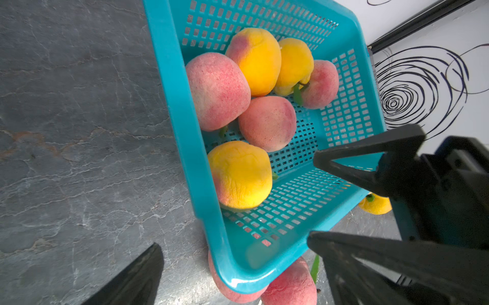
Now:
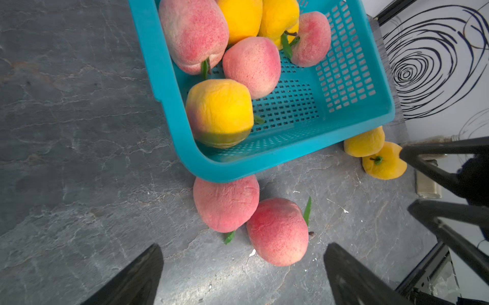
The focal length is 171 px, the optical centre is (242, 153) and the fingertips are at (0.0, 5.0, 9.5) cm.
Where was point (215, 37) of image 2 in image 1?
[239, 109]
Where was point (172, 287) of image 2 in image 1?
out of view
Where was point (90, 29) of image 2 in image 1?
[101, 85]
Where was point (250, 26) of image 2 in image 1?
[269, 84]
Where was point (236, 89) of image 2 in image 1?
[259, 159]
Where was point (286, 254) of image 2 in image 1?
out of view
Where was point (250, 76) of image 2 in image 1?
[268, 138]
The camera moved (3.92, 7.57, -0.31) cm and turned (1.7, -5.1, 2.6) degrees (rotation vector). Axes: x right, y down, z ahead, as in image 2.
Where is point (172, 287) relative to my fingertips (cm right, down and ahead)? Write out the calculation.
Same point in image 1: out of view, so can't triangulate
Estimated depth ≈ 18.4 cm
Right of the camera ≈ -7.6 cm
Down from the camera ≈ 13.5 cm
Offset = (right, down, depth) - fingertips = (-7.6, 13.5, 18.4) - (0.0, 5.0, 9.5) = (-7.6, 8.5, 8.9) cm
Between the fingers? no
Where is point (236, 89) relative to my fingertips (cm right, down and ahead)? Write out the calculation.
Same point in image 1: (259, 159)
Lens distortion: small
With the camera's turn undone = (259, 159) rotated by (-1.7, 5.1, -2.6) degrees = (275, 163)
Shift in y = 163 - 89 = 74 px
Pixels from centre = 163 - 153 = 10 px
Depth = (focal length * move down - pixels from centre * move ahead) / shift = (171 * 7.57 - 10 * (-0.31)) / 74 = (1294.47 - (-3.1)) / 74 = 1297.57 / 74 = 17.5 cm
Right of the camera ≈ -0.6 cm
Down from the camera ≈ -6.1 cm
Offset = (right, down, depth) - fingertips = (-0.6, -6.1, 17.5) - (0.0, 5.0, 9.5) = (-0.6, -11.1, 8.0) cm
Between the fingers? no
